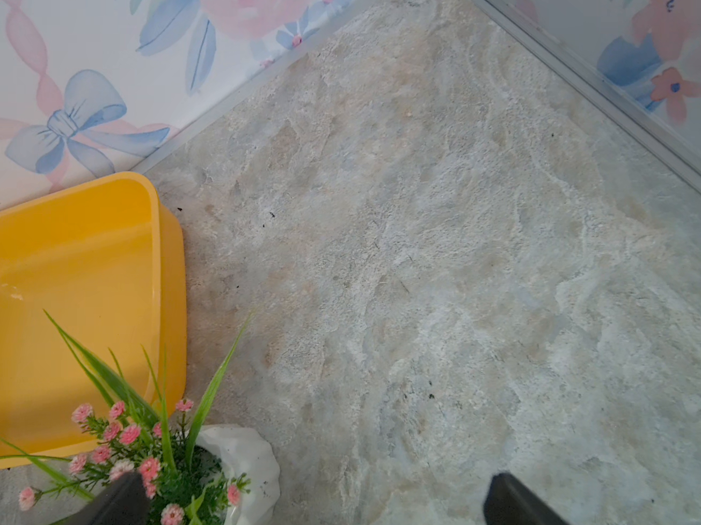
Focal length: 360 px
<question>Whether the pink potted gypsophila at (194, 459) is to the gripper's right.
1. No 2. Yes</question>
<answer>1</answer>
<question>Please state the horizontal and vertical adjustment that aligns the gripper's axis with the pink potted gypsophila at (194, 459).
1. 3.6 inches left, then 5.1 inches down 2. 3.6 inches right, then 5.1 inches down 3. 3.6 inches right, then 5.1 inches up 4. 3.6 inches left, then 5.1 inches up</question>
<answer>1</answer>
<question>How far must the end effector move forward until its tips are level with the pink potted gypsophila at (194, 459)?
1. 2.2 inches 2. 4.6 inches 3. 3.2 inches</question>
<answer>2</answer>
